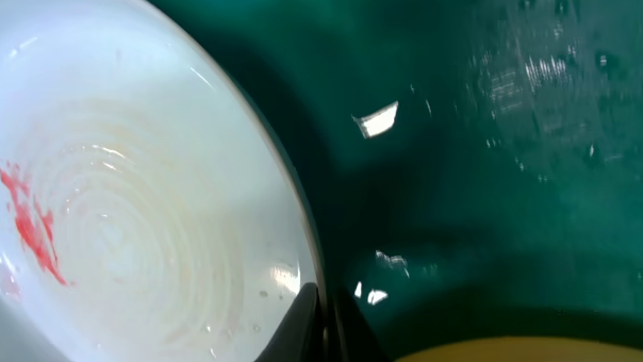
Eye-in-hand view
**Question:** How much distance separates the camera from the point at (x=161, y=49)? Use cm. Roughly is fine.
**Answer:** It's about 10 centimeters away.

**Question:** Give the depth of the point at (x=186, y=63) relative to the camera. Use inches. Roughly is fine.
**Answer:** Roughly 4 inches.

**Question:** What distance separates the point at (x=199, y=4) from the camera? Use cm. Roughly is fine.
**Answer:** It's 10 centimeters away.

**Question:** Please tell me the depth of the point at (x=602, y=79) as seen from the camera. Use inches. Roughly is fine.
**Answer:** I'd say 3 inches.

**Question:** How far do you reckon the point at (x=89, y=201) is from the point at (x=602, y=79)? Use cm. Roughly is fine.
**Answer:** Somewhere around 15 centimeters.

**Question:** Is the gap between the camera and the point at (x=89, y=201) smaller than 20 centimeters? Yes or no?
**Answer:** yes

